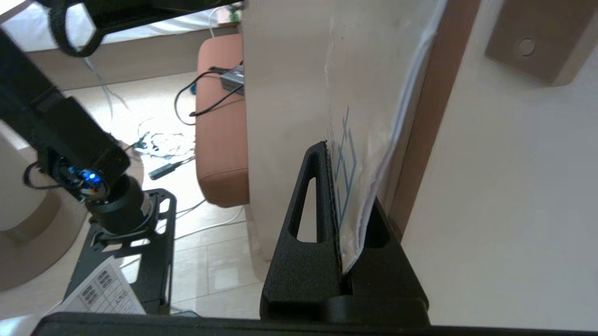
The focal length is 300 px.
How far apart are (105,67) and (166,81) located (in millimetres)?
365

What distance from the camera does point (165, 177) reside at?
139.9cm

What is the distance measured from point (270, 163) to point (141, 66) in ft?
5.184

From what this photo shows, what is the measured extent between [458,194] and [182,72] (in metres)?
1.973

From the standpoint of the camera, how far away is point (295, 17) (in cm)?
55.8

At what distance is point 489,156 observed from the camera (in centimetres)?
28.9

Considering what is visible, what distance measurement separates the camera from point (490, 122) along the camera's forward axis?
27.3 cm

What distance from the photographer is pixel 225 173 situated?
2.603 ft

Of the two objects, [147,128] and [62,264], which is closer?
[62,264]

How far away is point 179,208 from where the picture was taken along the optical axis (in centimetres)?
128.2

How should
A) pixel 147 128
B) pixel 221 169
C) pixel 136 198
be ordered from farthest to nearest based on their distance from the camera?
pixel 147 128
pixel 221 169
pixel 136 198

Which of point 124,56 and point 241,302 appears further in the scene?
point 124,56

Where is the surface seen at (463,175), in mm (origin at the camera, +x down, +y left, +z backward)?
(7, -179, -328)

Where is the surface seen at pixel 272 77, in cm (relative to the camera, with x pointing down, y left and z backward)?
(-19.1, 6.1, -62.9)

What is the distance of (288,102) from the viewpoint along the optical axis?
675 mm

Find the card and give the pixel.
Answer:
[368,139]

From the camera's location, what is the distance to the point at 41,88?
35.5cm

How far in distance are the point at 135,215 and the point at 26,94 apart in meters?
0.225
